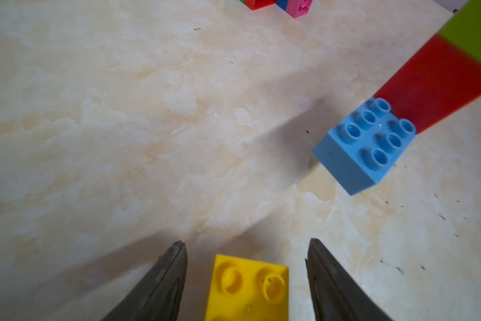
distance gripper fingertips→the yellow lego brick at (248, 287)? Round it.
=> Roughly 0.02 m.
